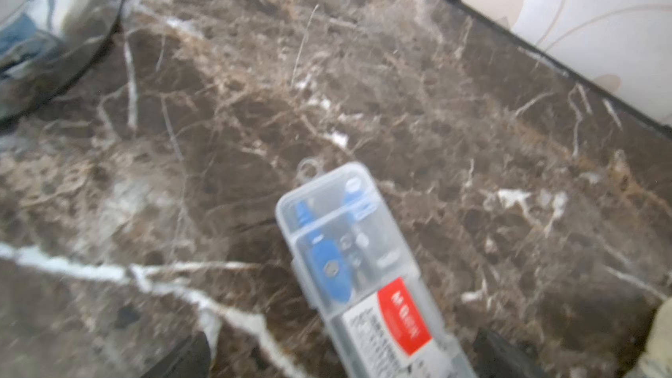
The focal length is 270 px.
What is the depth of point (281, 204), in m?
0.102
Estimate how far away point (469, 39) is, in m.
0.162
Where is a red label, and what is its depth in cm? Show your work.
Position in the image: (400, 314)
Opposite edges: (387, 325), (417, 310)
Span in the image = √((417 − 387)² + (325 − 310)²) = 34 px
Real span ≈ 1.3 cm
Depth = focal length × real span / span in the image = 270 × 1.3 / 34 = 10.3 cm
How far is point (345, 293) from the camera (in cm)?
9.9
